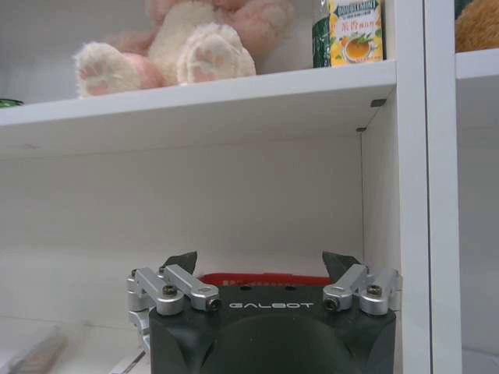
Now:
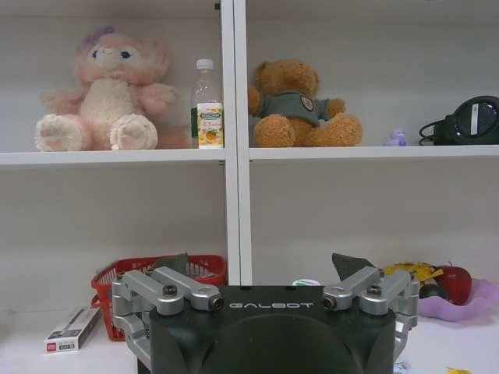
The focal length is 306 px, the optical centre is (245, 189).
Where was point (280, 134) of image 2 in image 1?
out of view
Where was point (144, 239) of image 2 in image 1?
[240, 246]
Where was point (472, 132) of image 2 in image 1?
out of view
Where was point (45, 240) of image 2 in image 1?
[122, 240]
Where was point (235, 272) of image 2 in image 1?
[419, 336]
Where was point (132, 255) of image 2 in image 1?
[223, 269]
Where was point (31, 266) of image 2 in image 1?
[107, 271]
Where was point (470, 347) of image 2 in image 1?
out of view
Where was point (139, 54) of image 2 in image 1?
out of view
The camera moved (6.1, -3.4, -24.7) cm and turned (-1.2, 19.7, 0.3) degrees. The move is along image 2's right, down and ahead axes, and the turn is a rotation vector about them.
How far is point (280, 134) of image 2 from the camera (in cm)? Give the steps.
Match in image 1: out of view, so can't triangulate
Estimated depth ≈ 50.4 cm
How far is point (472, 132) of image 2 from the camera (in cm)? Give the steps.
Match in image 1: out of view, so can't triangulate
Estimated depth ≈ 57.8 cm
